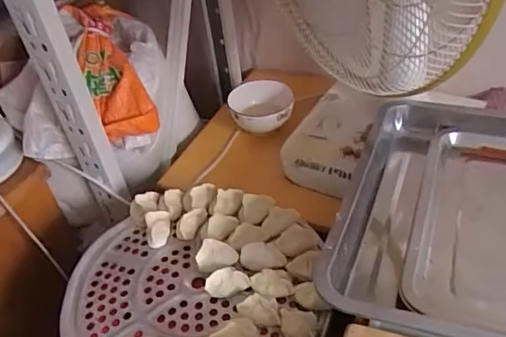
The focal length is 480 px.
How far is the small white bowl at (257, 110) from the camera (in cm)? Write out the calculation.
Edges: (227, 104), (294, 104)
True size ≈ 11.7 cm
Apparent size = 294 - 227 = 67 px
Distance from the camera = focal length · true size / apparent size = 480 · 11.7 / 67 = 83.8 cm
